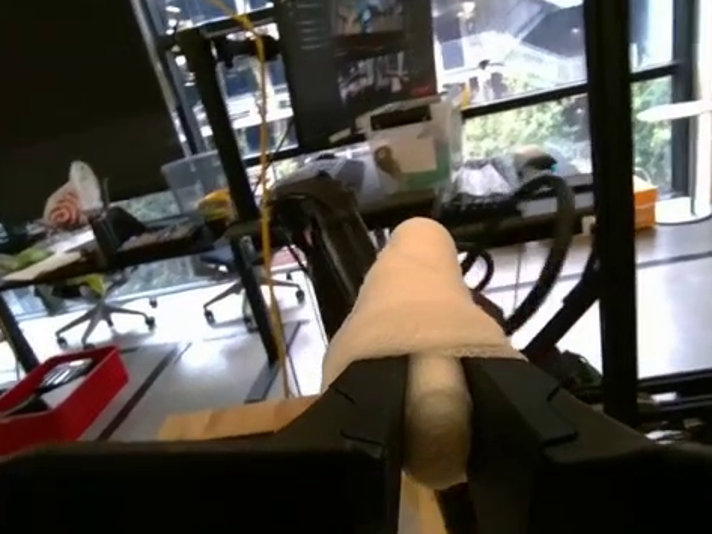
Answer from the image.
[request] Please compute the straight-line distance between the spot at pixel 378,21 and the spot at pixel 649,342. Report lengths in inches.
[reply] 63.4 inches.
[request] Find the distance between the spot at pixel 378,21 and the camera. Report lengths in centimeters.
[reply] 105.9 centimeters.
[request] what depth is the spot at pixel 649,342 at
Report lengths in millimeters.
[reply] 1870 millimeters.
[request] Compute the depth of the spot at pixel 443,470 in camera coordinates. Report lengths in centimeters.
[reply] 8.3 centimeters.
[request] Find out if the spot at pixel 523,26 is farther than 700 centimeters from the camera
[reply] Nope.
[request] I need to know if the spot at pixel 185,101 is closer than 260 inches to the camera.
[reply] Yep.
